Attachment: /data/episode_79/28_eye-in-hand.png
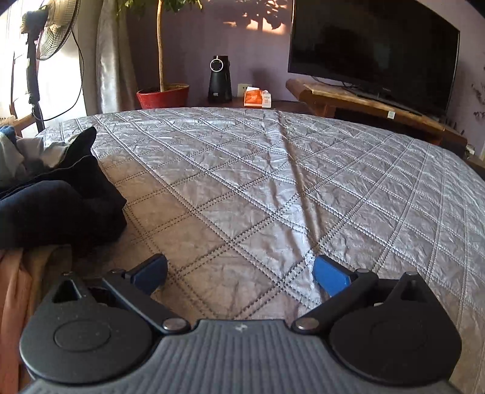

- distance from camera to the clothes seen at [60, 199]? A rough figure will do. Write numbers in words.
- one hundred twenty-four millimetres
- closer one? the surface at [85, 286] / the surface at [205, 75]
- the surface at [85, 286]
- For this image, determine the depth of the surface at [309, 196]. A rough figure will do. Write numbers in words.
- two hundred nine millimetres
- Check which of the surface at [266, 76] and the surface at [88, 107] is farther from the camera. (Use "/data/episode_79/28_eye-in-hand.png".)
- the surface at [266, 76]
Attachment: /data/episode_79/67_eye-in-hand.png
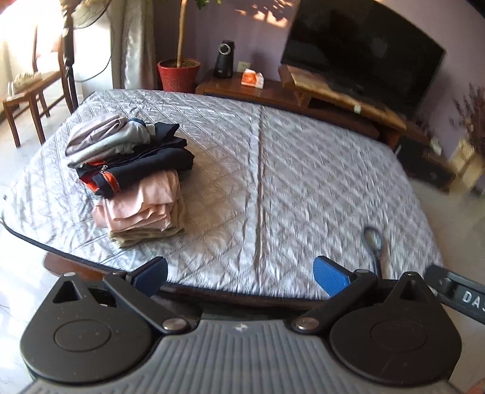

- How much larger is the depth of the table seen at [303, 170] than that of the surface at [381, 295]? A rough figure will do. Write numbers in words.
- four hundred eighty-five millimetres
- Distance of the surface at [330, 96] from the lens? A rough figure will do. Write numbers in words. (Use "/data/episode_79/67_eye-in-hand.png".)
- one thousand sixty-three millimetres
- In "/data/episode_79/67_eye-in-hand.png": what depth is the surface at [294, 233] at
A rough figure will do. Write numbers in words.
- four hundred thirty-two millimetres
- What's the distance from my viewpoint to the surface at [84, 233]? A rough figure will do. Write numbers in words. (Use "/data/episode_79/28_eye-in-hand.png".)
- one hundred forty-six millimetres
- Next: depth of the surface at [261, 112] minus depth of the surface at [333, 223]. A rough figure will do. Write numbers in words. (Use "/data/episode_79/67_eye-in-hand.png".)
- two hundred fifty-nine millimetres
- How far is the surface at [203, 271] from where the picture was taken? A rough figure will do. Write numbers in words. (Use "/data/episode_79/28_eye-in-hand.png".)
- one hundred forty-five millimetres
